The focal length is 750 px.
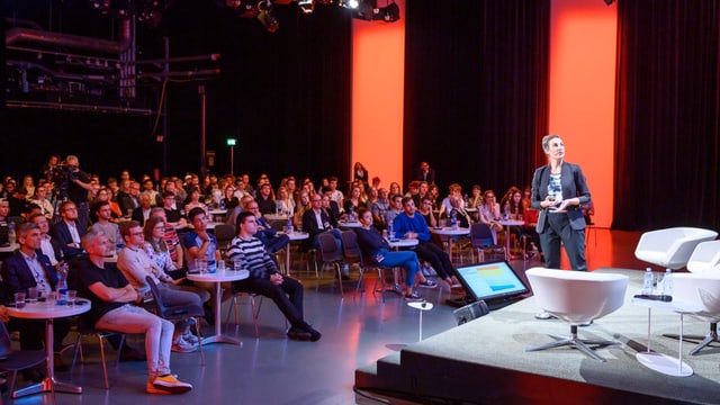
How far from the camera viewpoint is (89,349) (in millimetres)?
6277

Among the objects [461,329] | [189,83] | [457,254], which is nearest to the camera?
[461,329]

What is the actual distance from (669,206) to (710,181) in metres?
0.91

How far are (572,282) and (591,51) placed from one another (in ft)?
40.7

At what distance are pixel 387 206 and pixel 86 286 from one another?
23.0 feet

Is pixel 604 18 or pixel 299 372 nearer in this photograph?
pixel 299 372

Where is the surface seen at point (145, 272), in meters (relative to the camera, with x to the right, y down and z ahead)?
(-1.72, 0.56, 6.04)

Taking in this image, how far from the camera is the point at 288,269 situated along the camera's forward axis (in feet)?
33.3

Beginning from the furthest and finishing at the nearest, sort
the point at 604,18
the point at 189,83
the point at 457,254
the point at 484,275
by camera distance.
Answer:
1. the point at 189,83
2. the point at 604,18
3. the point at 457,254
4. the point at 484,275

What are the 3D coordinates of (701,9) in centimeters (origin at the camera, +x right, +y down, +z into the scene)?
(660, -373, 1456)

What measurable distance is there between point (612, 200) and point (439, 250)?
7.72 metres

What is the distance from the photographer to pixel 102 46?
17.5 metres

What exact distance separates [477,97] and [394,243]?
29.4 feet

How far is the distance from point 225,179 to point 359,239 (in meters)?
6.32

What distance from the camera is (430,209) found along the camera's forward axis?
1105 cm

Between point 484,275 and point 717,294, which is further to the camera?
point 484,275

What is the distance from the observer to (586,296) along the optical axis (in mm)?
4609

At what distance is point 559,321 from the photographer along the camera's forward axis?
19.4 ft

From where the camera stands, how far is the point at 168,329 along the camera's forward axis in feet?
17.8

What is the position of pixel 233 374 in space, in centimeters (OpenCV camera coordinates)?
(-95, 129, 565)

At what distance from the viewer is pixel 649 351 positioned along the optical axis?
499 cm

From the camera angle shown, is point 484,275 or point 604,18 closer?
point 484,275

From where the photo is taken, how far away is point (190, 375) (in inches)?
221
